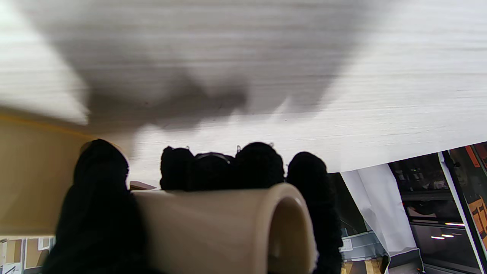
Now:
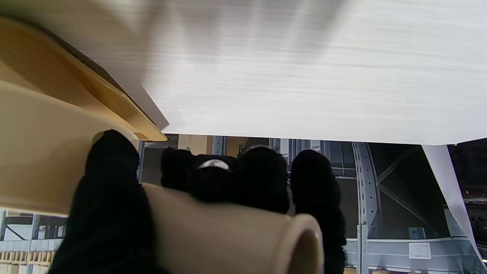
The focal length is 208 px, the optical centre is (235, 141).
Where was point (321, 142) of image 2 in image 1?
hidden
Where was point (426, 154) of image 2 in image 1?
[343, 179]
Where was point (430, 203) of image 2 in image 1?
[349, 210]
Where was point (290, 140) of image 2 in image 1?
hidden
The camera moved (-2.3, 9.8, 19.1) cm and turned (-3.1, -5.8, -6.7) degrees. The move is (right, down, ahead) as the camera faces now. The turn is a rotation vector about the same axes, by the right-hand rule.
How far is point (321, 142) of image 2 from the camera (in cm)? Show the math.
Match in image 1: hidden, so can't triangulate
Estimated depth ≈ 48.6 cm
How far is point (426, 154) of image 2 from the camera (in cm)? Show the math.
Match in image 1: (343, 179)
Lens distortion: small
Corrected for the turn = (343, 179) rotated by (3.1, 5.8, 6.7) degrees = (365, 184)
Parallax in x = 365 - 426 = -61 px
Pixels from centre = 365 - 235 = 130 px
Depth = (focal length × move right - pixels from centre × move ahead) / parallax = (208 × (-2.3) - 130 × 19.1) / (-61) = (-478.4 - 2483) / (-61) = -2961.4 / (-61) = 48.5 cm
